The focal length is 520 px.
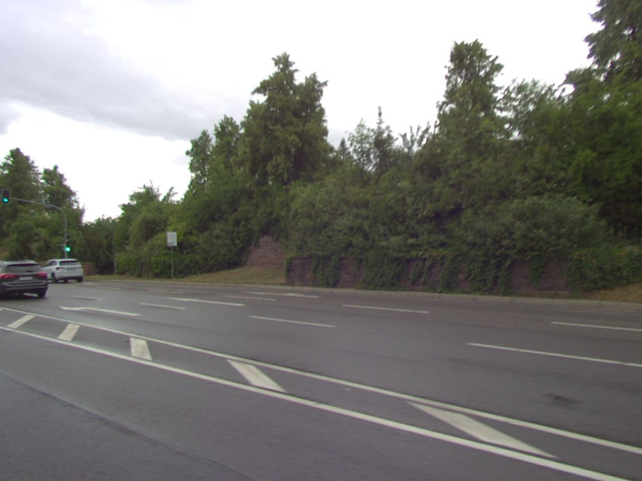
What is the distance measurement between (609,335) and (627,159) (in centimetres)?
802

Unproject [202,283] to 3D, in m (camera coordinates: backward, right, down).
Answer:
(-29.07, -6.59, 2.36)

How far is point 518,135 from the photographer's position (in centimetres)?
1894

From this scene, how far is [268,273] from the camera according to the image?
28240 mm

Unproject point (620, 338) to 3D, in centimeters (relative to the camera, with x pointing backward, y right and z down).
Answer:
(-916, 540, 172)

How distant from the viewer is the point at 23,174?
77877 millimetres

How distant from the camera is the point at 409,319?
1244 centimetres

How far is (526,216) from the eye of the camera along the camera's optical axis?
15.5 metres

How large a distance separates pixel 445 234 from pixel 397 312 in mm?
5585

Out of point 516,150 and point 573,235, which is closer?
point 573,235

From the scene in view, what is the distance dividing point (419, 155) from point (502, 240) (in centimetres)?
759

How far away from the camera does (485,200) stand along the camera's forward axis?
55.6 ft

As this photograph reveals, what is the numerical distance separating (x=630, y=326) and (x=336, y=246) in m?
12.0

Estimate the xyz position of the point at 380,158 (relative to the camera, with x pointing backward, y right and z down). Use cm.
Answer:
(-2340, 268, -362)

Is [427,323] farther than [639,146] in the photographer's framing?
No

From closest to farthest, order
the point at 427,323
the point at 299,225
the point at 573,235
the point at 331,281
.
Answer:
the point at 427,323 → the point at 573,235 → the point at 331,281 → the point at 299,225

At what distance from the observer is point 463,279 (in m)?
16.6

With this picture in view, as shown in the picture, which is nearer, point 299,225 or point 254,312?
point 254,312

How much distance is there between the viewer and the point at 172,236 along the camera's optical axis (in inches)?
1299

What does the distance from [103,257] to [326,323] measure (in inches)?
2243

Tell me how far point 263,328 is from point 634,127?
12079 millimetres

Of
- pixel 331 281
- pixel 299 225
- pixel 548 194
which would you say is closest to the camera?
pixel 548 194

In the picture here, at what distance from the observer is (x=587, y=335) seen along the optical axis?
30.9ft
